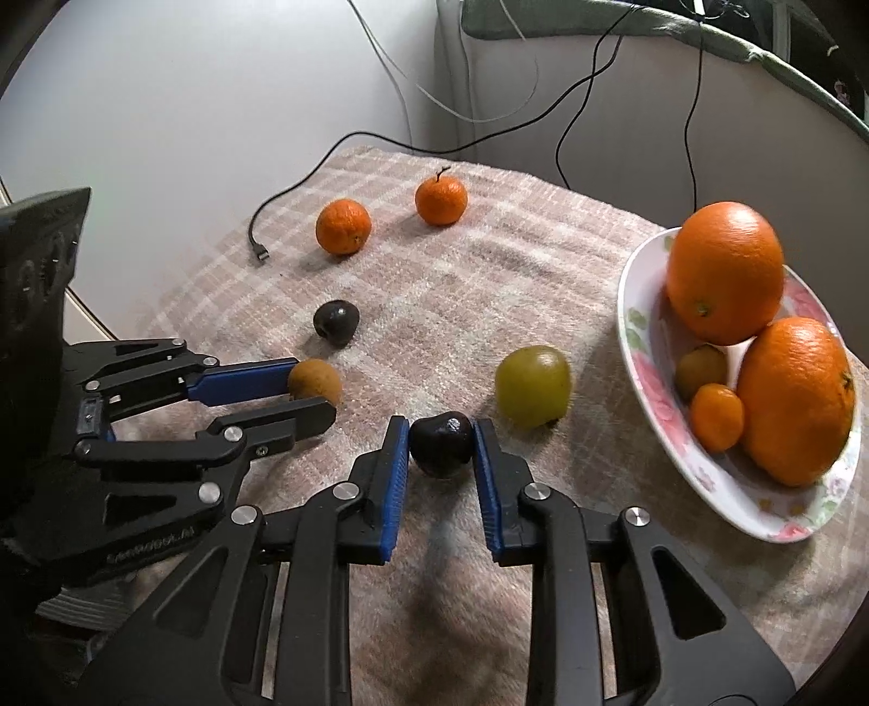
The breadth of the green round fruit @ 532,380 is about 1 in.
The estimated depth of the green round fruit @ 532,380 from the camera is 5 in.
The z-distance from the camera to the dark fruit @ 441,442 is 4 in.
